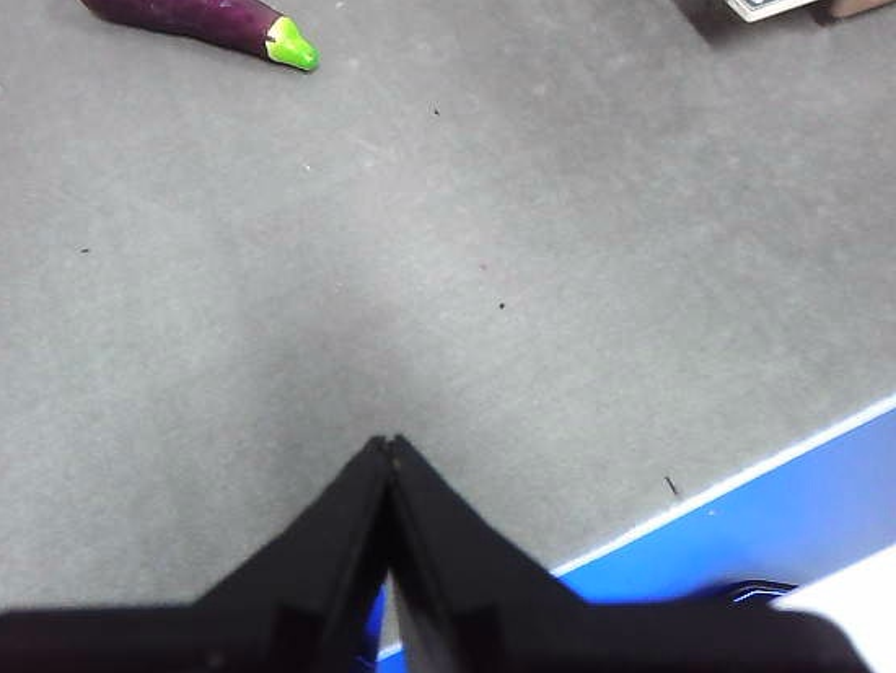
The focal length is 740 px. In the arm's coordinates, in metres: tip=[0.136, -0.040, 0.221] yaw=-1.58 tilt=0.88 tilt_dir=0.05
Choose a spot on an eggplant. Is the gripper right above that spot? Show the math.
Eggplant: pixel (193, 4)
Spot straight below the gripper: (428, 639)
Offset right in the image ≈ -0.130 m
Offset up in the image ≈ 0.349 m
Image right, in the arm's axes = (cos(yaw), sin(yaw)) = (cos(-1.58), sin(-1.58)) = (-0.009, -1.000)
Image up, in the arm's axes = (-sin(yaw), cos(yaw)) = (1.000, -0.009)
Move = offset right * image right + offset up * image up = -0.130 * (-0.009, -1.000) + 0.349 * (1.000, -0.009) = (0.350, 0.127) m
Goal = tip + move = (0.136, -0.040) + (0.350, 0.127) = (0.486, 0.087) m
Distance to move = sqrt(0.350^2 + 0.127^2) = 0.372 m
Lined up (within 0.02 m)? 0.372 >= 0.02, so no
